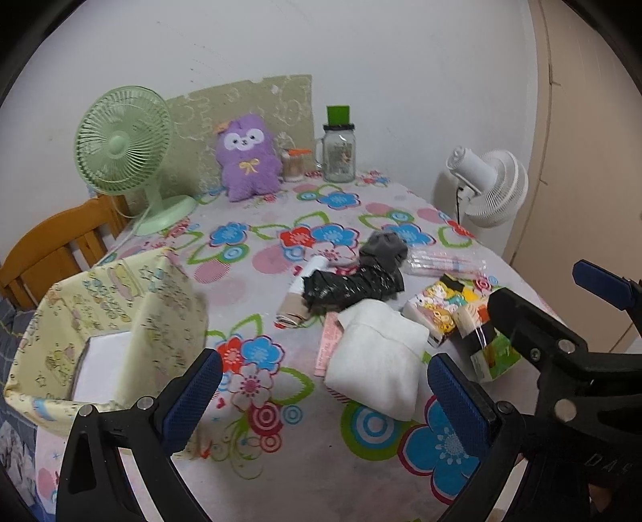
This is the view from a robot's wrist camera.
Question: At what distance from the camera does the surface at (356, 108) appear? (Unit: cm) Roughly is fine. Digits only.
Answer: 57

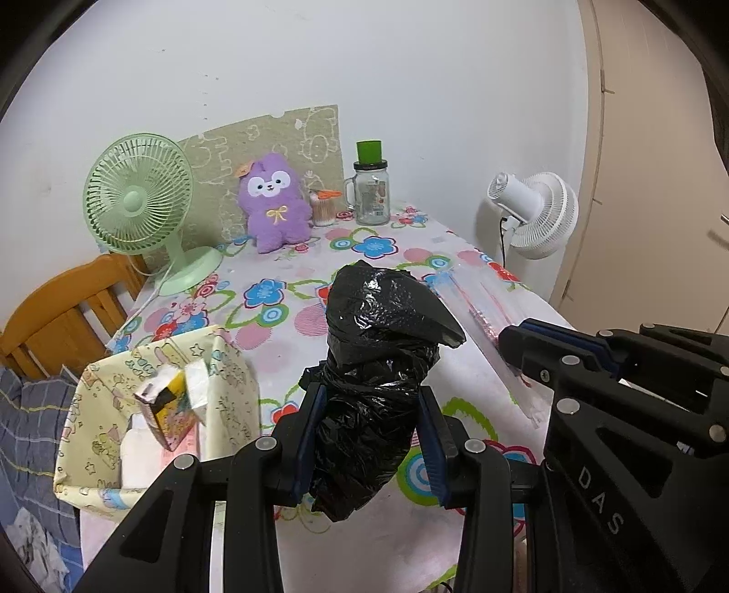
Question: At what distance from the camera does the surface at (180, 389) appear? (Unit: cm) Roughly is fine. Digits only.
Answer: 20

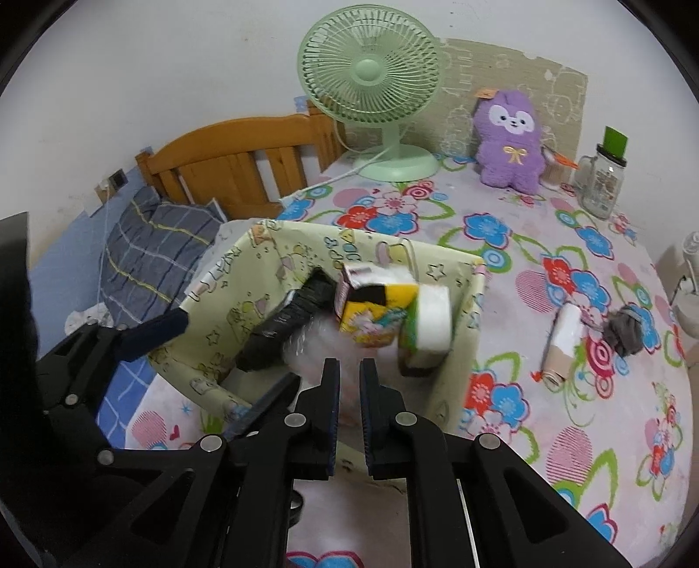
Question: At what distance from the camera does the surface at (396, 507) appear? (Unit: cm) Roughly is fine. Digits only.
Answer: 16

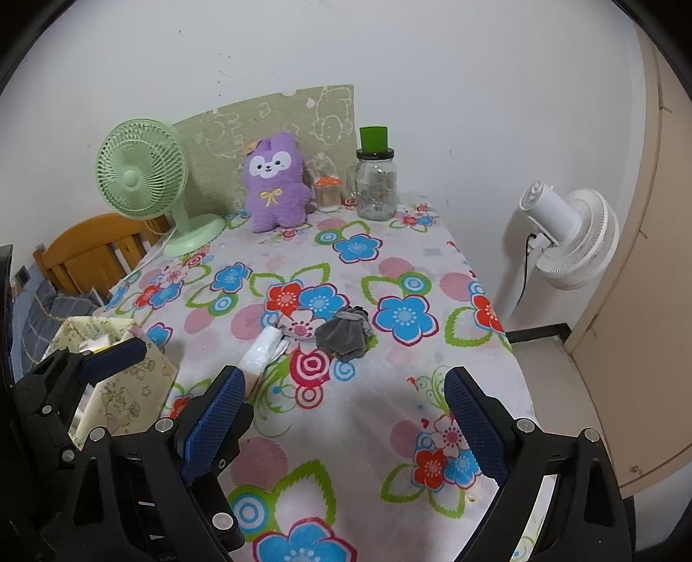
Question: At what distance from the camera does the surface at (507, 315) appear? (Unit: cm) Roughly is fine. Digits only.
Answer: 94

